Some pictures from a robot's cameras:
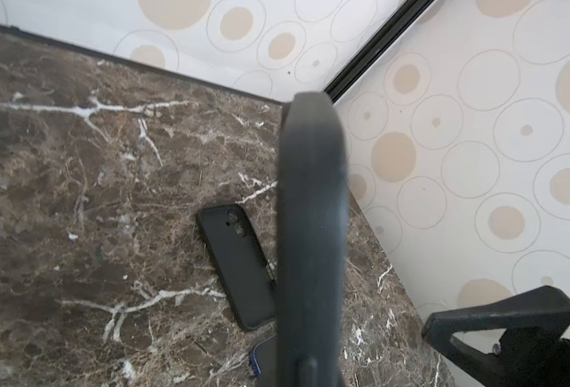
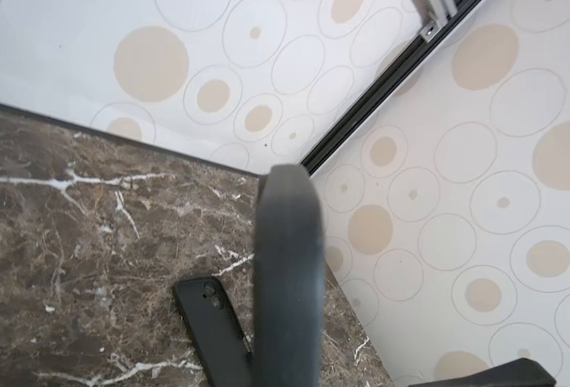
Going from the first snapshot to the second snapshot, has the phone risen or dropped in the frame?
dropped
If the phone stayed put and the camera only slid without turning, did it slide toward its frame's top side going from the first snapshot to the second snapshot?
yes
